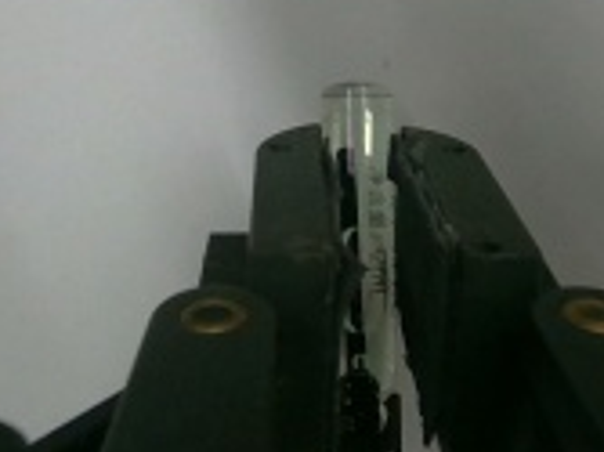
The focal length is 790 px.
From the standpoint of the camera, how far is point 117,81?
0.132 metres

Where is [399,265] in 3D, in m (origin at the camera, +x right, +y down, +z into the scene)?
(0.012, 0.005, 0.095)

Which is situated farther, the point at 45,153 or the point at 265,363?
the point at 45,153

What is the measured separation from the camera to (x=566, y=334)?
7.1 cm

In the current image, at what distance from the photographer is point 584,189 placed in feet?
0.427

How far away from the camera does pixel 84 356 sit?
125 mm

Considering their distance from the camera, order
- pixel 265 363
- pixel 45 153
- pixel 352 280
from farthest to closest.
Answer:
1. pixel 45 153
2. pixel 352 280
3. pixel 265 363

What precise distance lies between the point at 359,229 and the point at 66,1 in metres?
0.073

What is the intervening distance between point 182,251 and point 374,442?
0.051 metres

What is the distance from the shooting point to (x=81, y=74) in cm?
13.2

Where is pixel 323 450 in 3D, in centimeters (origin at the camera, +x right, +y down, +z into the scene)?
(0.2, 2.3, 8.5)

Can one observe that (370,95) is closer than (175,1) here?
Yes

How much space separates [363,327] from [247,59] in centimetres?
5.9

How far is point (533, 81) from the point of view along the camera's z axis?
0.133 m

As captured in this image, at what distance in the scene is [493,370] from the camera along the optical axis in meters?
0.080

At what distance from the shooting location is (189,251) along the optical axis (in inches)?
5.03

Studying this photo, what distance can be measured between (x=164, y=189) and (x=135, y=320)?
0.84 inches

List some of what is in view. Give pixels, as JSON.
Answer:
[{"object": "small glass tube", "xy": [359, 113]}]
